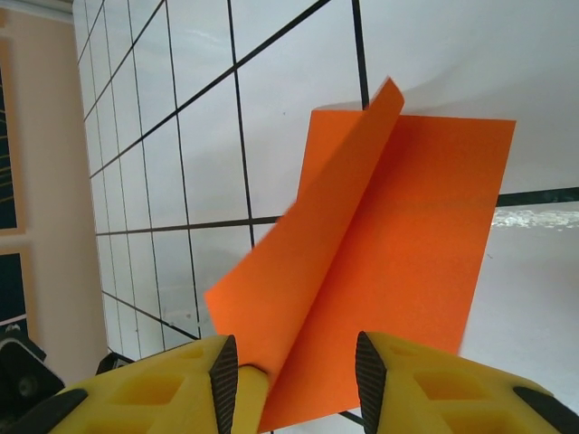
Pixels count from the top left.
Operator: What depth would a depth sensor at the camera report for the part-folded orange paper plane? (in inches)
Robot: 6.1 inches
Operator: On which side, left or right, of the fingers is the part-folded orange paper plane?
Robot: Right
